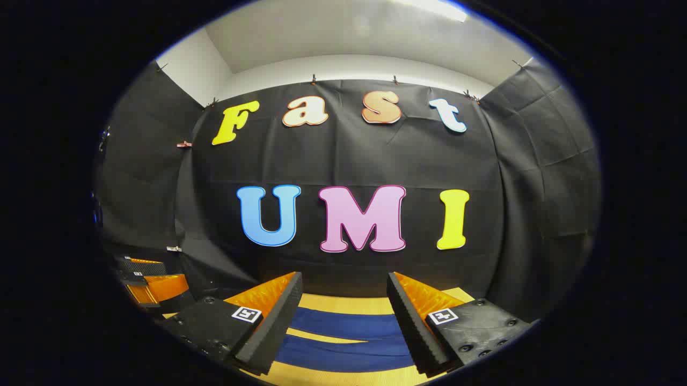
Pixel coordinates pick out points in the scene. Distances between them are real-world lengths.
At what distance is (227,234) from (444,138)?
3.867 ft

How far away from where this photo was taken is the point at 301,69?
0.752m

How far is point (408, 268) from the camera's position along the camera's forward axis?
0.668 metres

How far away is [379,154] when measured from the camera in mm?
683

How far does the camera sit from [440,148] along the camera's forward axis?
672 mm

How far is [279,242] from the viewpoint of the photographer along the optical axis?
0.726 m

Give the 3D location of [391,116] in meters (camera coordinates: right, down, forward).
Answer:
(0.213, -0.418, 0.681)

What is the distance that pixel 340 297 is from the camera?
71.9 cm

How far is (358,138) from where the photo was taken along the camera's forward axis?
0.681m

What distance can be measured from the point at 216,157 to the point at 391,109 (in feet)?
2.860

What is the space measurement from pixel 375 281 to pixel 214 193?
34.83 inches

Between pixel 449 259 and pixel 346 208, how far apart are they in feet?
1.865

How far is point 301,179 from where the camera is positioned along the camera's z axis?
2.373 ft

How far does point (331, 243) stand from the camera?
2.274 ft

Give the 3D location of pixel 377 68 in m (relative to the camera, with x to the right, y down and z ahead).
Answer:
(0.190, -0.843, 0.711)

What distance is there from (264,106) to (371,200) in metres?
0.778

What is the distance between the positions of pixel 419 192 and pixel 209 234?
1.023m

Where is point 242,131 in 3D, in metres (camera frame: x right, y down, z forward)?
(-0.511, -0.376, 0.693)
